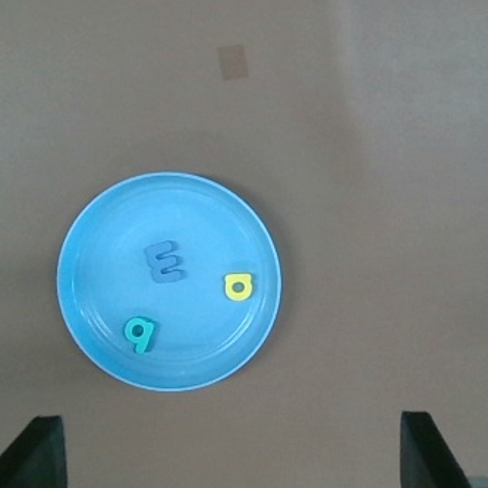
The forward distance from the fingertips along the gripper's pointing direction to the blue plate at (x=170, y=283) is fourteen inches.
